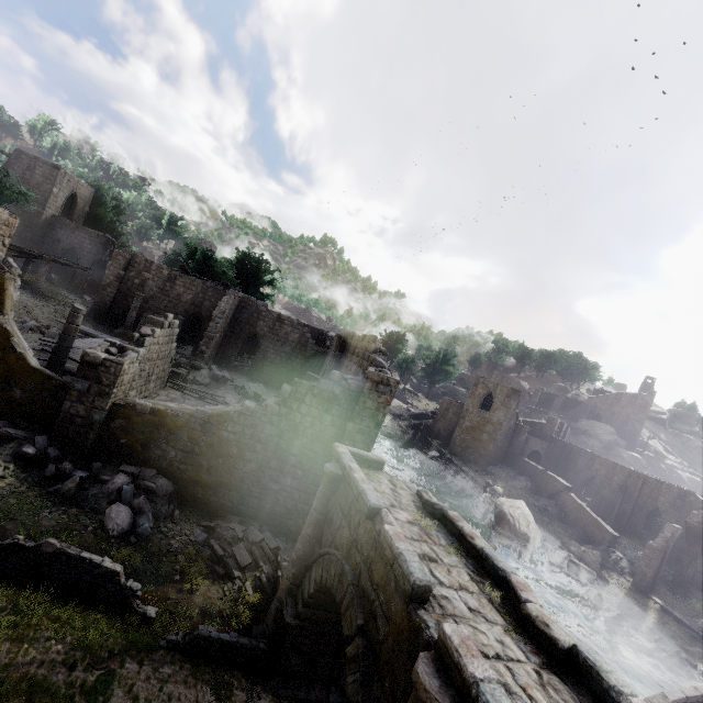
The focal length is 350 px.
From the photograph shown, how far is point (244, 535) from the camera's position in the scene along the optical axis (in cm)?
1262

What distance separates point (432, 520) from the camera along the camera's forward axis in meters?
8.25

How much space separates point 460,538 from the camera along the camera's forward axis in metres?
7.55

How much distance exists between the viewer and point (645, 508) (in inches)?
1526

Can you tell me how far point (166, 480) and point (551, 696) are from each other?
12489mm

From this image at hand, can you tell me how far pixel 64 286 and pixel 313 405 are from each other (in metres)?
37.0

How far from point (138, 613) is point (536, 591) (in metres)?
27.9

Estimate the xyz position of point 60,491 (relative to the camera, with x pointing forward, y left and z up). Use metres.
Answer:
(10.70, 8.85, -4.26)

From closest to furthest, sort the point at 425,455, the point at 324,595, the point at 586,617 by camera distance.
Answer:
the point at 324,595, the point at 586,617, the point at 425,455

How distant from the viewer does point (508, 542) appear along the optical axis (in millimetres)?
29672

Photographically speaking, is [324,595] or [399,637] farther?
[324,595]

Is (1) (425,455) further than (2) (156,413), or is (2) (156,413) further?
(1) (425,455)

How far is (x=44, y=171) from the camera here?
33.8 metres

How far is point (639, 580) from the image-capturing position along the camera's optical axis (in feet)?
91.1

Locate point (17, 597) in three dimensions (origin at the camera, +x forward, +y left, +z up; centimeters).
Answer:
(738, 703, -516)

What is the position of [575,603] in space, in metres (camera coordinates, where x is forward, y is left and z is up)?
(25.09, -15.96, -18.00)

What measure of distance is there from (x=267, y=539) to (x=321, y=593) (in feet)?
18.0

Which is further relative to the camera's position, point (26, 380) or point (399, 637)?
point (26, 380)

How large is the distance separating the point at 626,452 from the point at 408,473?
53110mm

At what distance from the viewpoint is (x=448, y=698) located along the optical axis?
368 cm

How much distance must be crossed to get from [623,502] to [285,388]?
152 ft

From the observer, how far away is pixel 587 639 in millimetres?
22172

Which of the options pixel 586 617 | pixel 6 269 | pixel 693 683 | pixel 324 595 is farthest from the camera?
pixel 586 617
